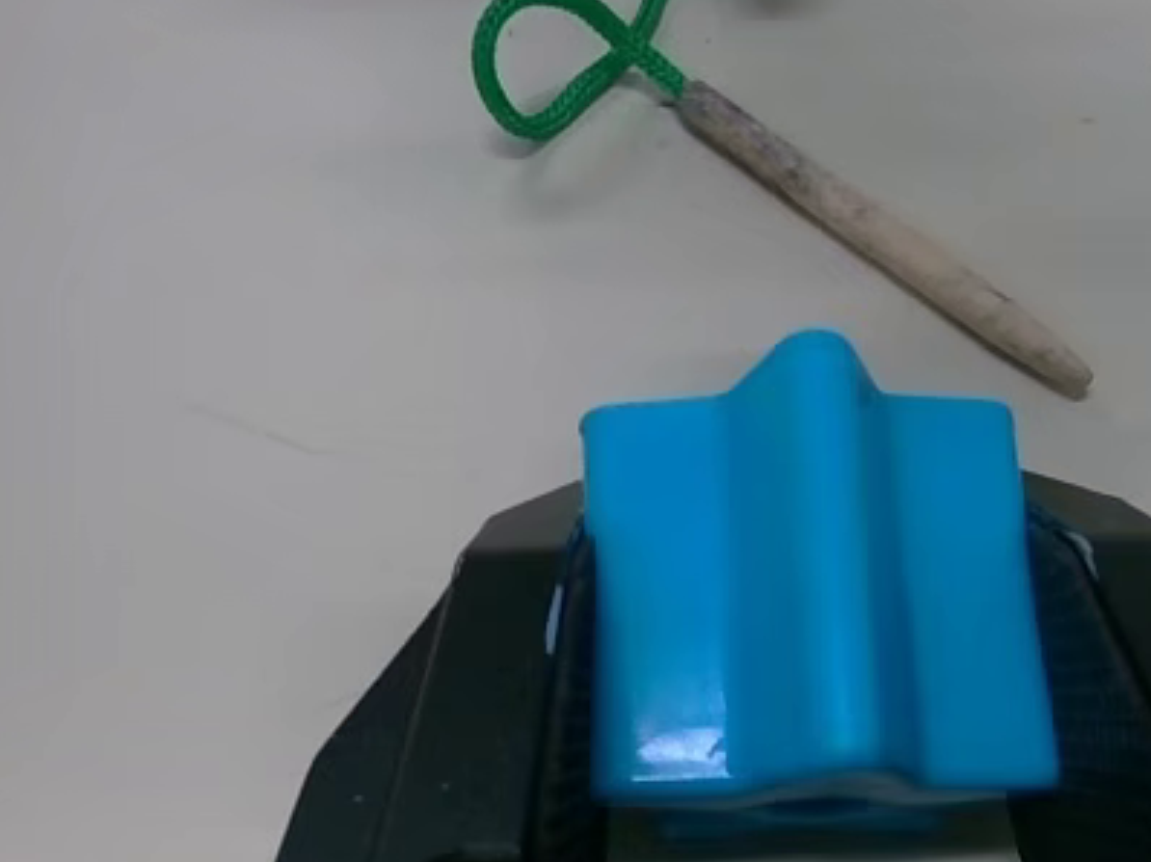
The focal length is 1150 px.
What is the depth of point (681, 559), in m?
0.079
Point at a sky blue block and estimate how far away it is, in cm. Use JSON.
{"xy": [808, 530], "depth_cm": 7.2}
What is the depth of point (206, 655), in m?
0.095
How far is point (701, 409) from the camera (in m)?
0.084
